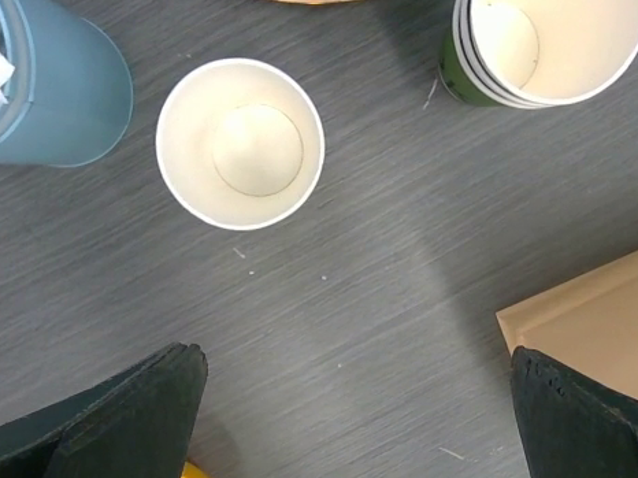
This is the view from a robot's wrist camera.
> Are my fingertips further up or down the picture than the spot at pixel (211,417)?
Up.
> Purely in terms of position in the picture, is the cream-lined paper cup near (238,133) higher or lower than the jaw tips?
Higher.
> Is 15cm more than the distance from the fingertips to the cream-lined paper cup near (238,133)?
No.
